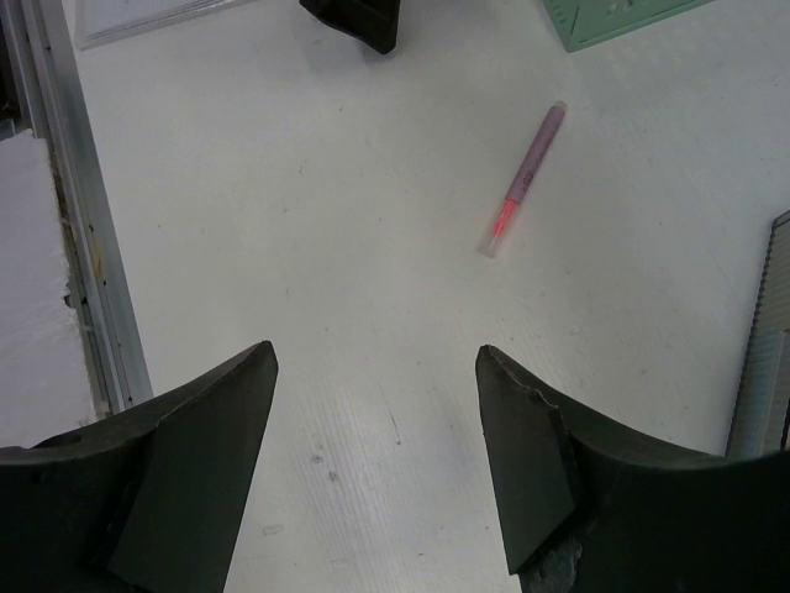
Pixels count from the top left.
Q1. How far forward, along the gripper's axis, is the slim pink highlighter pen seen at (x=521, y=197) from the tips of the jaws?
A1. roughly 185 mm

